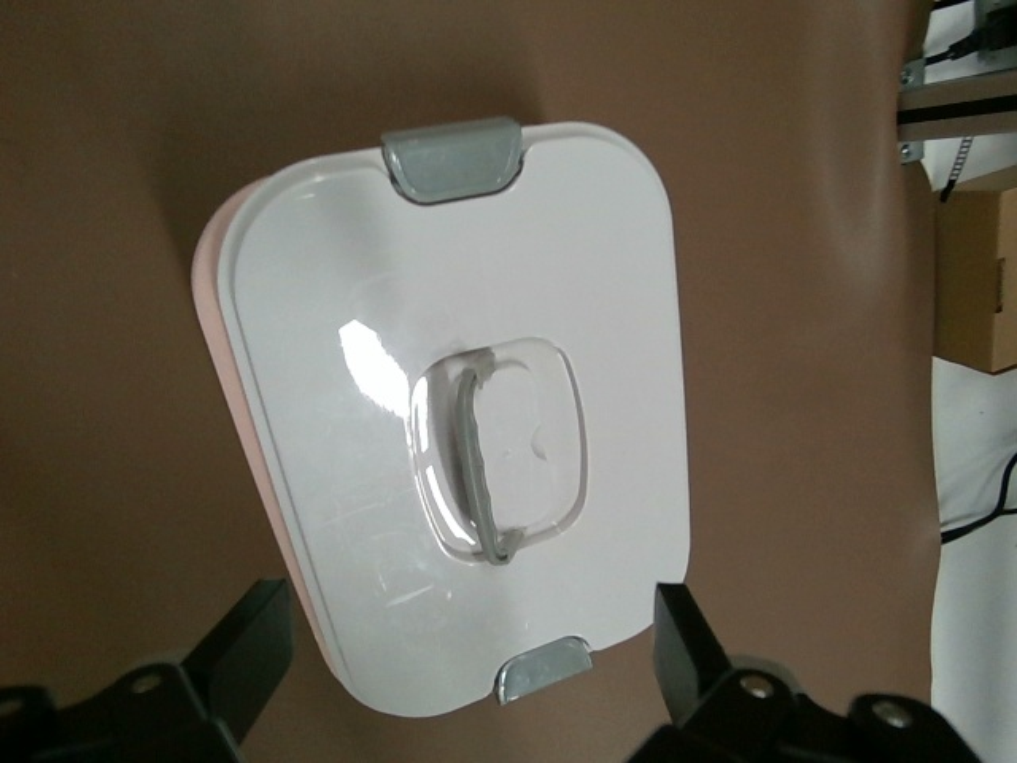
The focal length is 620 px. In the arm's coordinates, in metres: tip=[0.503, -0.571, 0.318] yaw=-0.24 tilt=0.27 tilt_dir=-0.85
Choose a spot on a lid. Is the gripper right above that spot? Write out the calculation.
Lid: at (477, 271)
Spot straight below the gripper: (421, 432)
Offset right in the image ≈ 0.033 m
Offset up in the image ≈ 0.082 m
Image right, in the arm's axes = (cos(yaw), sin(yaw)) = (cos(-0.24), sin(-0.24)) = (0.971, -0.238)
Image up, in the arm's axes = (-sin(yaw), cos(yaw)) = (0.238, 0.971)
Move = offset right × image right + offset up × image up = 0.033 × (0.971, -0.238) + 0.082 × (0.238, 0.971) = (0.052, 0.072) m
Goal = tip + move = (0.503, -0.571) + (0.052, 0.072) = (0.555, -0.499) m
Length of the move = √(0.052² + 0.072²) = 0.089 m
Lined up (within 0.02 m)? 0.089 ≥ 0.02, so no
